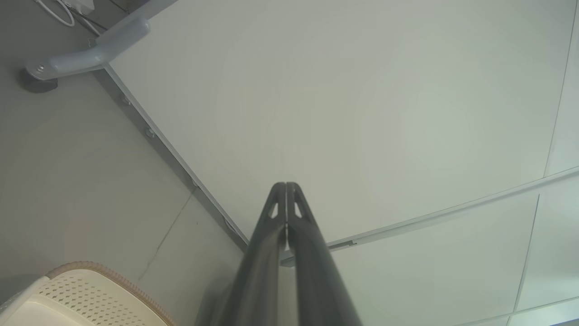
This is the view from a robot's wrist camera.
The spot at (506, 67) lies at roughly five hundred sixty-three millimetres from the camera.
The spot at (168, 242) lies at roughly six hundred sixty-nine millimetres from the camera.
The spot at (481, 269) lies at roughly one thousand fifty-four millimetres from the camera.
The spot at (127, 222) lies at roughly five hundred sixty-nine millimetres from the camera.
